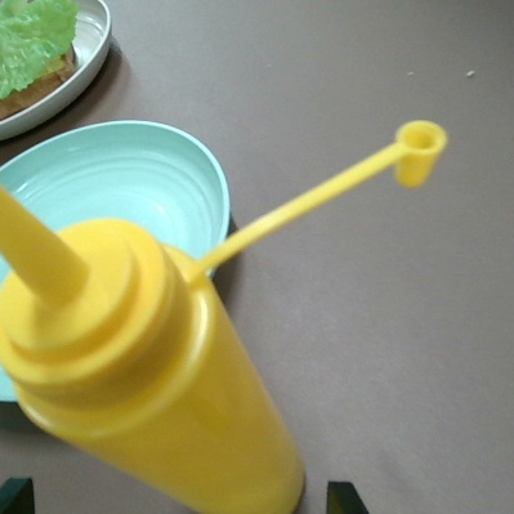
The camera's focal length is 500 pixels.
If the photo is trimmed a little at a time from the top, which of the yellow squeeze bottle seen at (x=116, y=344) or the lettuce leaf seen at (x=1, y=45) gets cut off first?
the lettuce leaf

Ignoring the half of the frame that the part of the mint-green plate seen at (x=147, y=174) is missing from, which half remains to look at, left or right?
left

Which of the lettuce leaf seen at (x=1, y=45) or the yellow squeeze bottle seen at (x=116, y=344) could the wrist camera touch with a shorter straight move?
the yellow squeeze bottle

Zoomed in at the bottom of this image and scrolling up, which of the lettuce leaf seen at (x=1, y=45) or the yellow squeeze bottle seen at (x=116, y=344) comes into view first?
the yellow squeeze bottle

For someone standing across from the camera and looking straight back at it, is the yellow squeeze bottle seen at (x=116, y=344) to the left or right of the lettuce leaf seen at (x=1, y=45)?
left

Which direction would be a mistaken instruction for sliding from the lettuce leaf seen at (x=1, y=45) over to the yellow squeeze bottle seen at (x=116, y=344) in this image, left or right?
left

